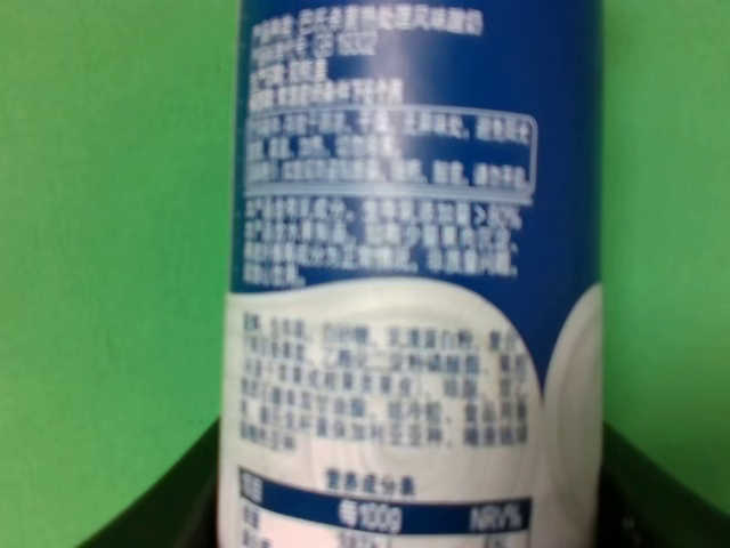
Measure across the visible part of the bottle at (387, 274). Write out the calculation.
Physical size ≈ 4.4 cm
Opposite edges: (232, 274), (598, 274)
Size in the image = 598 − 232 = 366 px
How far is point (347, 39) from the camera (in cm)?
7.5
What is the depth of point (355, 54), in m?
0.075
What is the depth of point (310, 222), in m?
0.076
